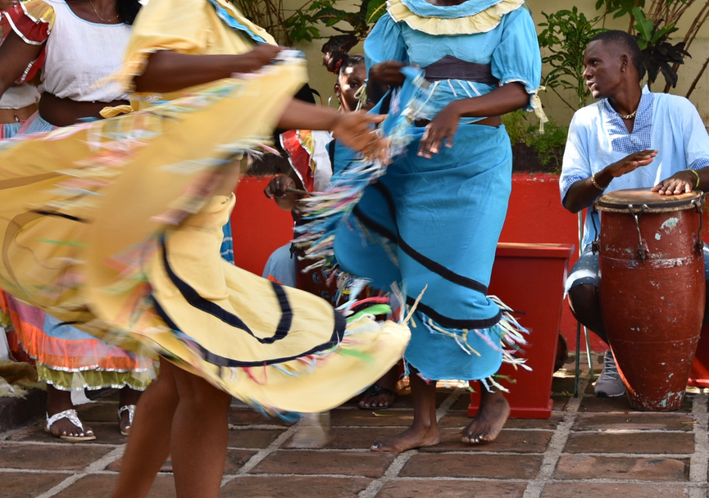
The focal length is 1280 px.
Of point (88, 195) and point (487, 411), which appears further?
point (487, 411)

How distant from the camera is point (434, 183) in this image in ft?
16.2

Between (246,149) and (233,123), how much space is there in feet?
0.29

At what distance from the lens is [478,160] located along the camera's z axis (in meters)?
4.94

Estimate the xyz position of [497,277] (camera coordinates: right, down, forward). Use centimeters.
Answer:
(62, 12, 555)

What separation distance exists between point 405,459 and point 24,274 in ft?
6.87

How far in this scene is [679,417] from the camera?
5.50 meters

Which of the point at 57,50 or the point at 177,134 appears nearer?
the point at 177,134

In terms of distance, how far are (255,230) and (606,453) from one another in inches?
127

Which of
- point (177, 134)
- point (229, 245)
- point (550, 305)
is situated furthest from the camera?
point (550, 305)

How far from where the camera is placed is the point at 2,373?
230 inches

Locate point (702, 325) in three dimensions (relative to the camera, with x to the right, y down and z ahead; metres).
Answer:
(1.61, 0.35, 5.95)

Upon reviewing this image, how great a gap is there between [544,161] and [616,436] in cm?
251

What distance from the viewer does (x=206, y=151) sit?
3.00 m

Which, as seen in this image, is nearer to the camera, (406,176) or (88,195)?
(88,195)

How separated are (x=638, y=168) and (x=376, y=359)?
2.81m

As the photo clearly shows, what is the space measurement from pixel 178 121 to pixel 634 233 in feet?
9.57

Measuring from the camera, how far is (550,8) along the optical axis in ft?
26.9

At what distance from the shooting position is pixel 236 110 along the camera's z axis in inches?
118

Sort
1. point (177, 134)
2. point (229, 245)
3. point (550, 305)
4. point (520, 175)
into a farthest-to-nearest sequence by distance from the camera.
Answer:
point (520, 175) > point (550, 305) > point (229, 245) > point (177, 134)

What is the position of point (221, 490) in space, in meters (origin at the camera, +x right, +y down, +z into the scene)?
(-0.46, 0.83, 4.52)

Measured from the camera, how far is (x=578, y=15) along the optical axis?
776 centimetres

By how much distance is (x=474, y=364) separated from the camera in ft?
16.5
